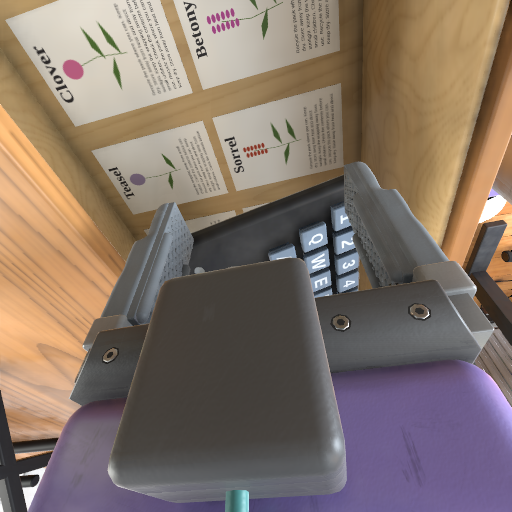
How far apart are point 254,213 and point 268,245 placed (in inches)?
1.00

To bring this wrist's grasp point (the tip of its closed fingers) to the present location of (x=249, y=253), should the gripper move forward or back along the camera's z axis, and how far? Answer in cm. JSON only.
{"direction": "forward", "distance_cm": 3.3}

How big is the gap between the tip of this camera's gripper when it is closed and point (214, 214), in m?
0.279

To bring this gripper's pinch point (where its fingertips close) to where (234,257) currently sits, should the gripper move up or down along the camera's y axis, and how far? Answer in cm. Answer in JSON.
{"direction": "down", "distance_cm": 2.9}

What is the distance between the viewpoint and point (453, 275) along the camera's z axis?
7.9 cm

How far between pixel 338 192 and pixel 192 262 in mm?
102

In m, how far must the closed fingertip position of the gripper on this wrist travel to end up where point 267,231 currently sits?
0.029

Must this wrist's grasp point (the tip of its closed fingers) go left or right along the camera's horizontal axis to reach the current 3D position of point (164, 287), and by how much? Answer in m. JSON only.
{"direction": "left", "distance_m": 0.022}

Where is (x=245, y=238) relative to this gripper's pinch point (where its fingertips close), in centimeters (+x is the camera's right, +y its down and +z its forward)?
(-1.0, 1.7, 2.4)

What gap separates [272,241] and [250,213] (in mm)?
25

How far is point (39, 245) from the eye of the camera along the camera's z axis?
0.165 meters

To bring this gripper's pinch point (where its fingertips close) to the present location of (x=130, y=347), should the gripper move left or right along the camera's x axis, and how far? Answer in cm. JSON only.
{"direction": "left", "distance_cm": 3.7}

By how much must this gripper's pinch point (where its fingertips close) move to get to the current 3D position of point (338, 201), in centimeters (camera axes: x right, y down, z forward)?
(5.0, -0.8, 2.7)

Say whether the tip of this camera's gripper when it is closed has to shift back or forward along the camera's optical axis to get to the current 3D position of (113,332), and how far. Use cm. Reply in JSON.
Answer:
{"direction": "back", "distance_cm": 7.4}

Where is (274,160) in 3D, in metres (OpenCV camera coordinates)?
(0.024, -0.124, 0.368)

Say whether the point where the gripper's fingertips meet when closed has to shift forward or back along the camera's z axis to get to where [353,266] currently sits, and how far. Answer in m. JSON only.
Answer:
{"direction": "forward", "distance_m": 0.061}

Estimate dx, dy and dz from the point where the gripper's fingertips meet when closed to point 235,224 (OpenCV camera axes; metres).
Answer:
(-0.016, 0.008, 0.018)

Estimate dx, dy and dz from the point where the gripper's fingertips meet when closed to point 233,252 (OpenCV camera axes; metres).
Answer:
(-0.018, 0.025, 0.029)

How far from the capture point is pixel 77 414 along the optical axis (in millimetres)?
66

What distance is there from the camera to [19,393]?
0.310 metres
